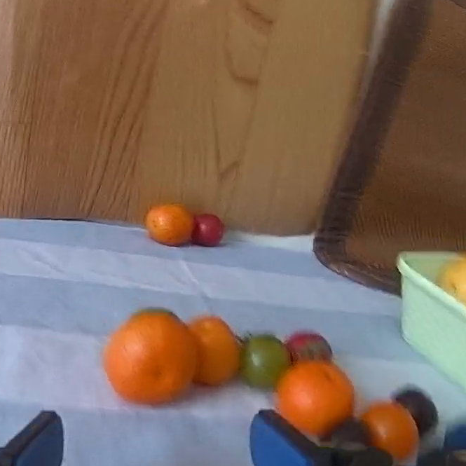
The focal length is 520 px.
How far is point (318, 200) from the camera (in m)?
0.476
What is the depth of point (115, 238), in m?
0.415
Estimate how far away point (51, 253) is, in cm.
36.6
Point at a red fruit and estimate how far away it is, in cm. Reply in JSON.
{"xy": [305, 345], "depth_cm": 26.7}
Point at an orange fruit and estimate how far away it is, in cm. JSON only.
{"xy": [150, 361], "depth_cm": 22.2}
